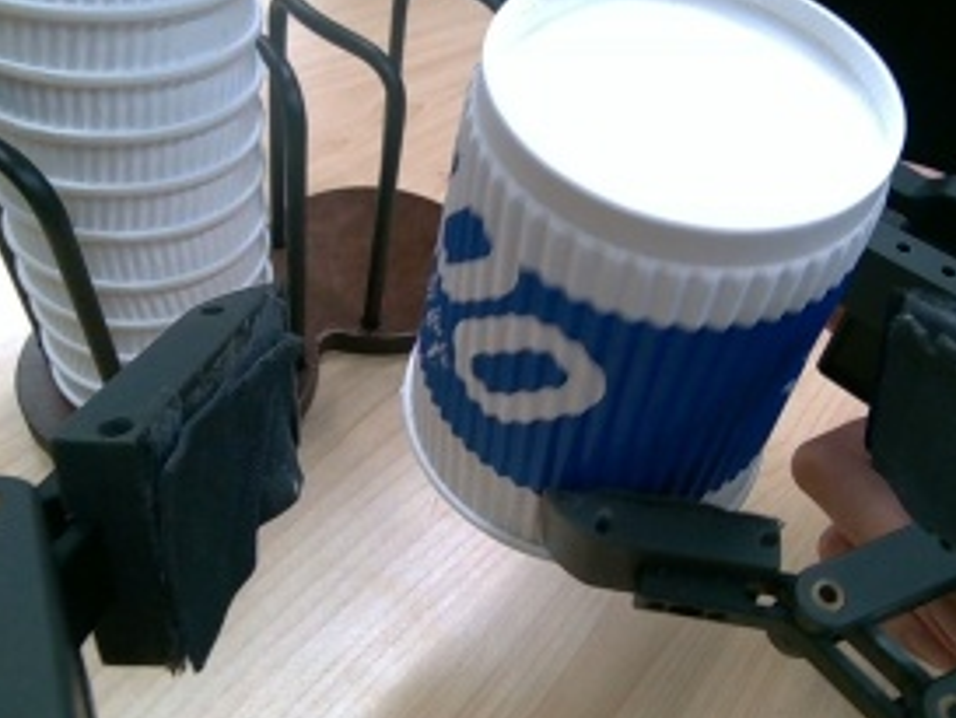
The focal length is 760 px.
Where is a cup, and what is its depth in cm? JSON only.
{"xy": [681, 134], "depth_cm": 9.6}
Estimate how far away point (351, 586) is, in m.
0.247
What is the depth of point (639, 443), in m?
0.120
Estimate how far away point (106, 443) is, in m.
0.064
